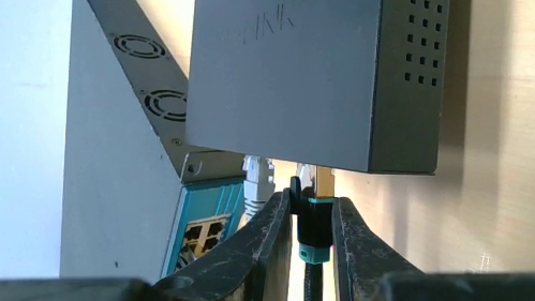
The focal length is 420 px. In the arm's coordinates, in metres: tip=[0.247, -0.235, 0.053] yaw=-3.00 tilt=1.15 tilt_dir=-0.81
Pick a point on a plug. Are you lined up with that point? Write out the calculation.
Plug: at (314, 243)
Where the gripper would land if it went straight down: (382, 193)
Error right in the picture: about 0.019 m (measured in the arm's xy plane; from this camera angle, the point appears left of the landing spot)
Error up in the picture: about -0.010 m
Picture right, in the arm's axes = (cos(yaw), sin(yaw)) = (cos(-3.00), sin(-3.00)) = (-0.990, -0.141)
Picture up, in the arm's axes = (-sin(yaw), cos(yaw)) = (0.141, -0.990)
Move = error right * picture right + error up * picture up = 0.019 * (-0.990, -0.141) + (-0.010) * (0.141, -0.990) = (-0.020, 0.007) m
Goal = tip + move = (0.247, -0.235) + (-0.020, 0.007) = (0.227, -0.228) m
Distance to move = sqrt((-0.020)^2 + 0.007^2) = 0.021 m
Lined up (within 0.02 m)? 0.021 >= 0.02, so no
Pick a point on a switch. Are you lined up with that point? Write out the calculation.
Switch: at (307, 44)
Where the gripper would land if it went straight down: (382, 193)
Error right in the picture: about 0.014 m (measured in the arm's xy plane; from this camera angle, the point appears left of the landing spot)
Error up in the picture: about 0.050 m
Picture right, in the arm's axes = (cos(yaw), sin(yaw)) = (cos(-3.00), sin(-3.00)) = (-0.990, -0.141)
Picture up, in the arm's axes = (-sin(yaw), cos(yaw)) = (0.141, -0.990)
Move = error right * picture right + error up * picture up = 0.014 * (-0.990, -0.141) + 0.050 * (0.141, -0.990) = (-0.007, -0.051) m
Goal = tip + move = (0.247, -0.235) + (-0.007, -0.051) = (0.240, -0.286) m
Distance to move = sqrt((-0.007)^2 + (-0.051)^2) = 0.051 m
Lined up (within 0.02 m)? 0.051 >= 0.02, so no
